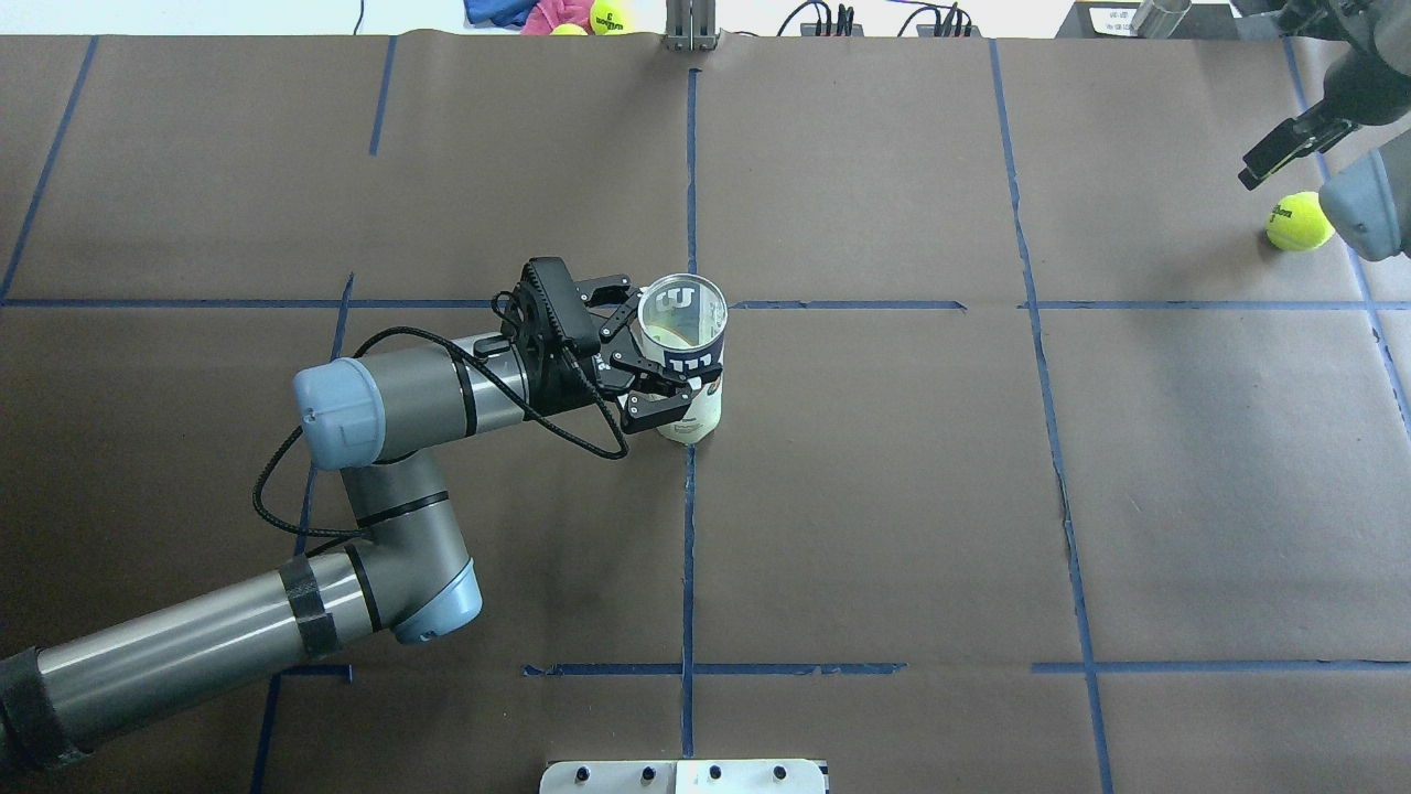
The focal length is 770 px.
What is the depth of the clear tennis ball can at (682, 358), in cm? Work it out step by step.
Real size ~ 7.0 cm
Opposite edges: (642, 358), (721, 358)
Apparent size = 721 - 642 = 79 px
Distance = focal length * real size / apparent size = 770 * 7.0 / 79 = 68.2 cm
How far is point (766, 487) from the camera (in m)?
0.822
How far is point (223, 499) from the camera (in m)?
0.817
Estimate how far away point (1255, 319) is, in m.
0.895
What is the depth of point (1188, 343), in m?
0.890
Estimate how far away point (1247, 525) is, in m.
0.811
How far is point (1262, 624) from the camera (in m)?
0.778
